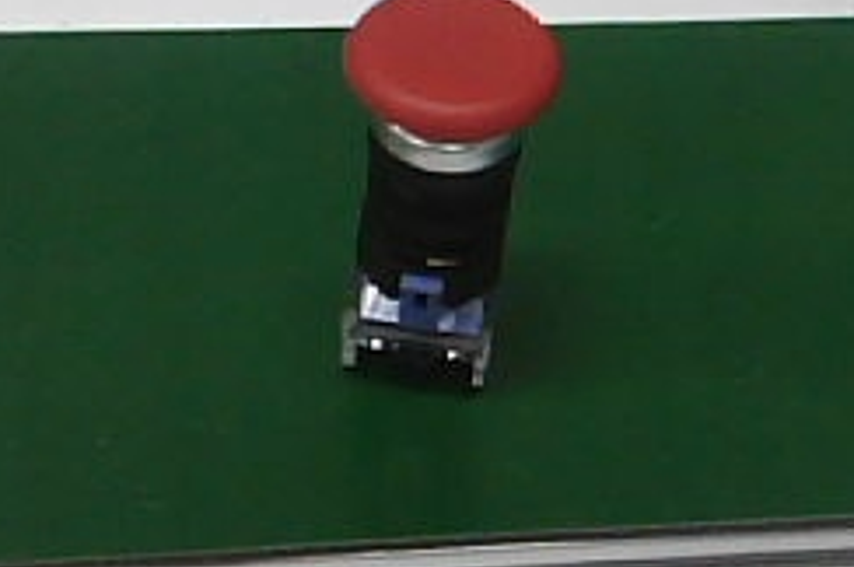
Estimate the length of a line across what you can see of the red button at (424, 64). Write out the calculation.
True size ≈ 3.7 cm
Edges: (348, 64), (561, 64)
Apparent size = 561 − 348 = 213 px
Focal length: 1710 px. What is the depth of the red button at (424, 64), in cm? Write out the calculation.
Distance = focal length × true size ÷ apparent size = 1710 × 3.7 ÷ 213 = 29.7 cm
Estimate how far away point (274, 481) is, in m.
0.331
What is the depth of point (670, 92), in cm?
40.6
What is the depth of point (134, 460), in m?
0.332
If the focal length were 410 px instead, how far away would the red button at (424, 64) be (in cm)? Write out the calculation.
Distance = focal length × true size ÷ apparent size = 410 × 3.7 ÷ 213 = 7.1 cm
